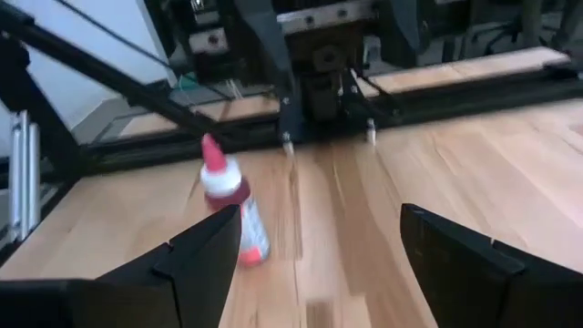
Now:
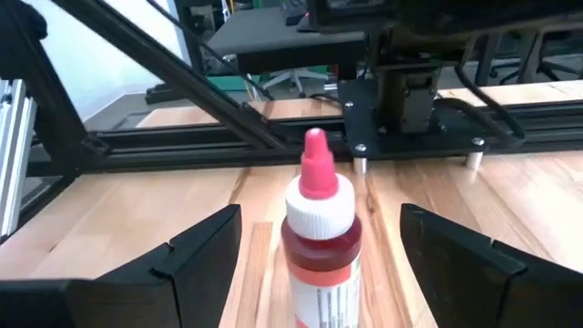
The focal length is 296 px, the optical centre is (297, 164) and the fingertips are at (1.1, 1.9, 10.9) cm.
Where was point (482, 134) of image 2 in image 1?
[374, 115]
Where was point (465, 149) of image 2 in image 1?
[361, 128]
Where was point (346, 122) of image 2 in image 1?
[281, 115]
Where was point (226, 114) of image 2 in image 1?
[183, 121]
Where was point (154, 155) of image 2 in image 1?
[135, 157]
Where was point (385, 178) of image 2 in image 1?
[307, 156]
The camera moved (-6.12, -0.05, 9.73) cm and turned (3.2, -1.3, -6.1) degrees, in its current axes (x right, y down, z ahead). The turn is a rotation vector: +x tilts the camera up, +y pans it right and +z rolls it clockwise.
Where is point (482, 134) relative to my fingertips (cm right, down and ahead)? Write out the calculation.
Same point in image 1: (374, 115)
Lens distortion: small
Corrected for the turn = (374, 115) rotated by (-3.2, 1.3, 6.1) degrees = (385, 140)
Disparity in x = 385 - 482 = -97 px
Pixels from centre = 385 - 297 = 88 px
Depth = (focal length * move right - pixels from centre * move ahead) / disparity = (296 * (-6.12) - 88 * 9.73) / (-97) = (-1811.52 - 856.24) / (-97) = -2667.76 / (-97) = 27.5 cm
Right of the camera ≈ 17.4 cm
Down from the camera ≈ -2.8 cm
From the fingertips = (right, down, depth) - fingertips = (17.4, -2.8, 27.5) - (1.1, 1.9, 10.9) = (16.3, -4.7, 16.6) cm
Between the fingers? no
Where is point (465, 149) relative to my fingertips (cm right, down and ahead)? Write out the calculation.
Same point in image 1: (361, 128)
Lens distortion: small
Corrected for the turn = (361, 128) rotated by (-3.2, 1.3, 6.1) degrees = (370, 152)
Disparity in x = 370 - 465 = -95 px
Pixels from centre = 370 - 297 = 73 px
Depth = (focal length * move right - pixels from centre * move ahead) / disparity = (296 * (-6.12) - 73 * 9.73) / (-95) = (-1811.52 - 710.29) / (-95) = -2521.81 / (-95) = 26.5 cm
Right of the camera ≈ 15.2 cm
Down from the camera ≈ -1.3 cm
From the fingertips = (right, down, depth) - fingertips = (15.2, -1.3, 26.5) - (1.1, 1.9, 10.9) = (14.1, -3.2, 15.6) cm
Between the fingers? no
